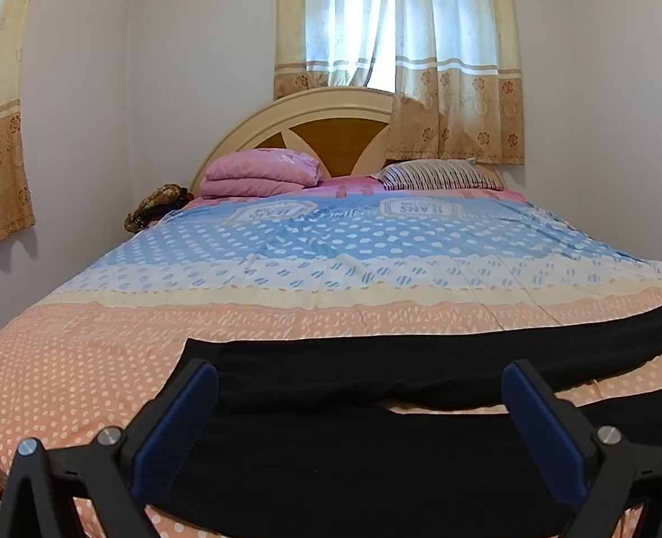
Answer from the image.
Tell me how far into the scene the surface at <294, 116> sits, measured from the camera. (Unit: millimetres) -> Depth: 1815 millimetres.
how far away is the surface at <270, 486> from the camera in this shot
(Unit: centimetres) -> Its depth is about 24.1 centimetres.
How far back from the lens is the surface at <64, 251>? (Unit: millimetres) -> That's 1433 millimetres.
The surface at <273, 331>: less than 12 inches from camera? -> No.
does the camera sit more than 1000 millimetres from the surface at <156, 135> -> Yes.
